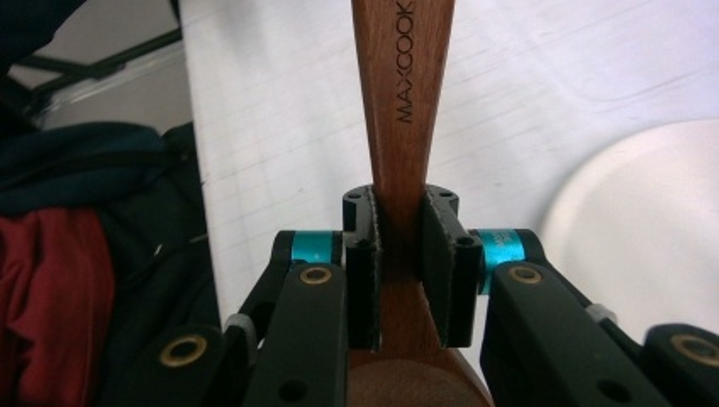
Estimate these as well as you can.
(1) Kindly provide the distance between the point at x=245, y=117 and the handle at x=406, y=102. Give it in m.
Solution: ~0.258 m
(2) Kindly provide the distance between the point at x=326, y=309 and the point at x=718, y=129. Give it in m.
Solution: ~0.267 m
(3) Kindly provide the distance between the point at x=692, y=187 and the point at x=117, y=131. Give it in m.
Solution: ~0.521 m
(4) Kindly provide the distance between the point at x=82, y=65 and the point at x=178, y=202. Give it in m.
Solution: ~1.535 m
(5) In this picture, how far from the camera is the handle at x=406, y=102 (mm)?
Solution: ~76 mm
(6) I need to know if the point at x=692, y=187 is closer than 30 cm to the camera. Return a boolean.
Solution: true
